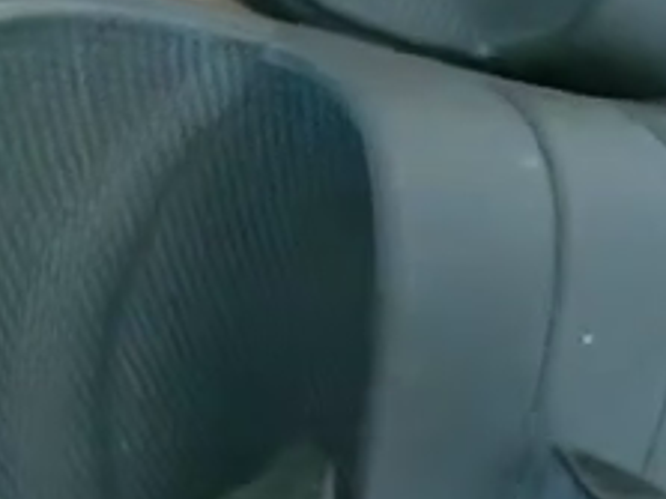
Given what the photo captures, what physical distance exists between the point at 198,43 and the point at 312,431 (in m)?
0.05

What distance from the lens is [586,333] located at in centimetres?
12.3

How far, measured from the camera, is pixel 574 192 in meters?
0.12

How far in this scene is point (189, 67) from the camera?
11.0cm

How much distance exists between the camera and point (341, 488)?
4.32 inches

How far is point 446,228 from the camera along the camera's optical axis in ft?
0.36

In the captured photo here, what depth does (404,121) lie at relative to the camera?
0.11 metres

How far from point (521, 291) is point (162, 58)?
4.9 cm

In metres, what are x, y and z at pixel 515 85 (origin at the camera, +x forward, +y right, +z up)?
(0.127, 0.024, 0.021)

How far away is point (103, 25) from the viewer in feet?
0.34

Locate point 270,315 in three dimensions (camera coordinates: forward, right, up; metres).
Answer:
(0.117, -0.008, -0.008)

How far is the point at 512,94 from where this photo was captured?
4.90 inches

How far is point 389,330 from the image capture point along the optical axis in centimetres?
10.6

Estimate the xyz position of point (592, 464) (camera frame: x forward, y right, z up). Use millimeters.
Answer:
(97, 26, -22)

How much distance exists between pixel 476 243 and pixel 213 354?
0.113ft
